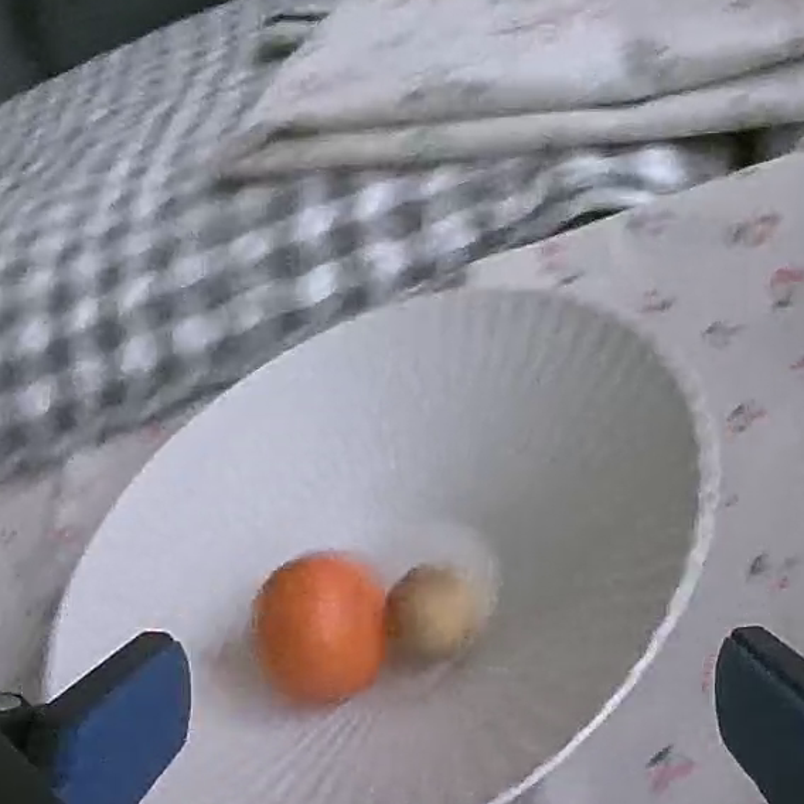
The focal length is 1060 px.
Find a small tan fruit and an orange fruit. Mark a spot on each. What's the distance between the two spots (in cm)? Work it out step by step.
Small tan fruit: at (440, 609), depth ~ 29.5 cm
Orange fruit: at (320, 627), depth ~ 28.8 cm
Difference in the image plane ~ 3.4 cm
Depth difference = 29.5 - 28.8 = 0.7 cm
Total distance = sqrt(difference in the image plane**2 + depth difference**2) = sqrt(3.4**2 + 0.7**2) = 3.5 cm
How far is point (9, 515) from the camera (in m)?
0.467
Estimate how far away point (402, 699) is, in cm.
29.6
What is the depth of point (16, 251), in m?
0.544
